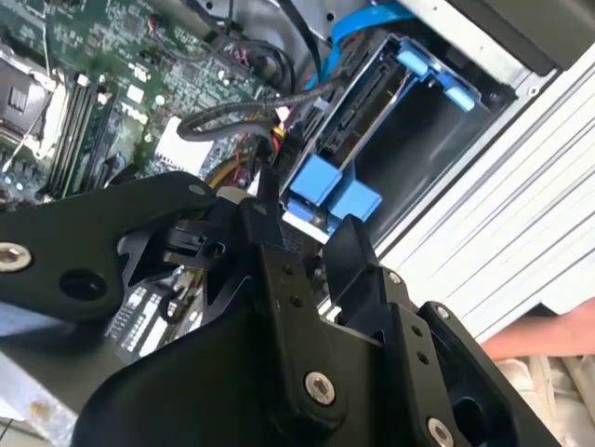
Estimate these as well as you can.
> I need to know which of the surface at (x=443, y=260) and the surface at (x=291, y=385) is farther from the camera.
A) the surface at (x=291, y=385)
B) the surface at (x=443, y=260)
B
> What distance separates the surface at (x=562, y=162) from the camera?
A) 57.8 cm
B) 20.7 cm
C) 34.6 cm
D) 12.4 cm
C
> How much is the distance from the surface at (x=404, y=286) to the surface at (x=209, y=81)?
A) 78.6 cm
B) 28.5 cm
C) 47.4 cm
B
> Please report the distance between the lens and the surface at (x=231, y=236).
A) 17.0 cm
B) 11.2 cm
B
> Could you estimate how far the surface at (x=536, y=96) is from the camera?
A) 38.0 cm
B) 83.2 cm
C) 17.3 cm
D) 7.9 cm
C
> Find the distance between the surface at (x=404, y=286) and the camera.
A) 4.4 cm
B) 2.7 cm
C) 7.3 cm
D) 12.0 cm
D
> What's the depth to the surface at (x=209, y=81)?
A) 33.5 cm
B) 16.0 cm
A
